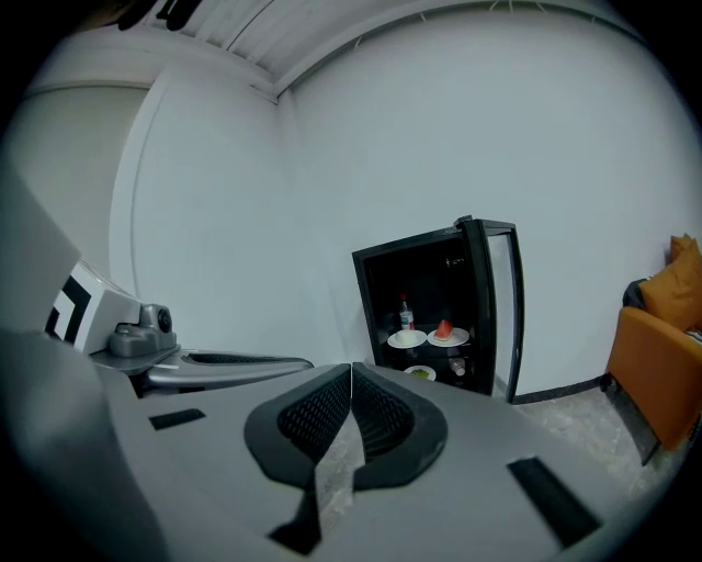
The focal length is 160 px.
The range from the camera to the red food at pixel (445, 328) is 53.6 cm.
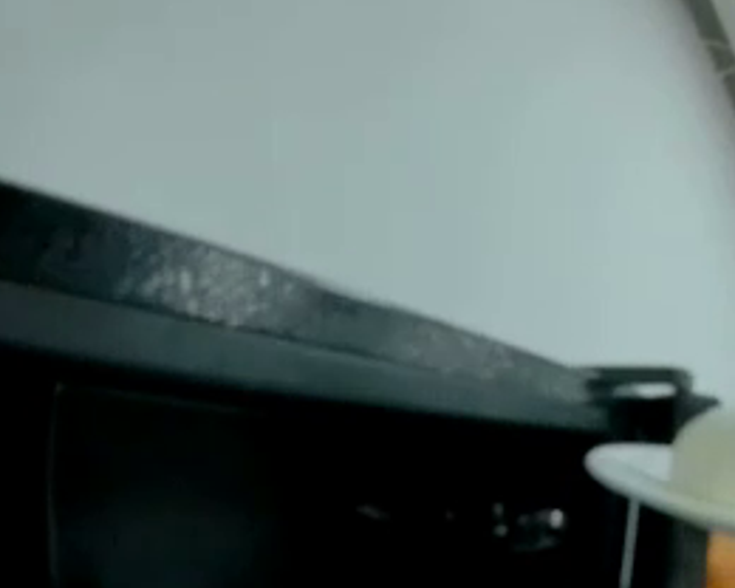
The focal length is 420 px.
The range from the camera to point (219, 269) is 12.1 cm.
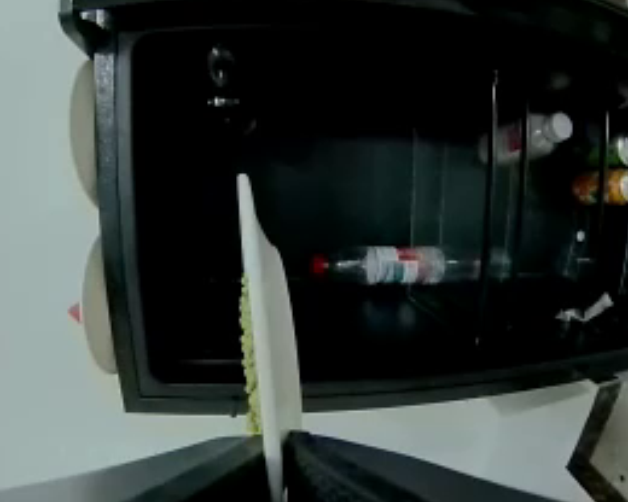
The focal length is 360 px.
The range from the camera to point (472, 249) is 64.9 cm.
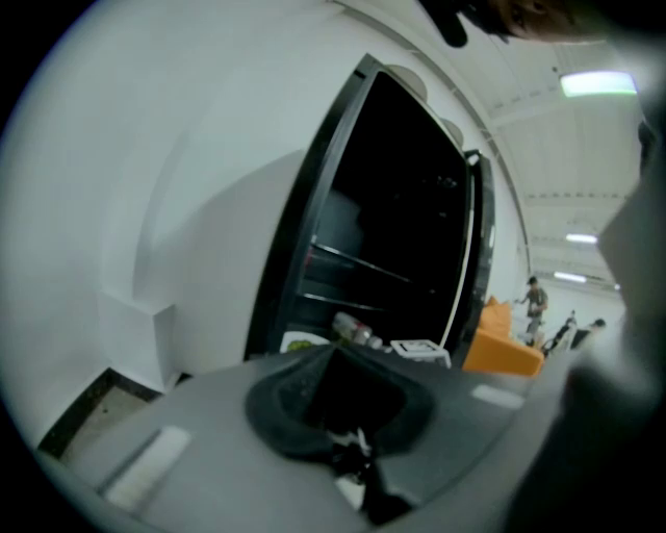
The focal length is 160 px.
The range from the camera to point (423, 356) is 16.9 cm.
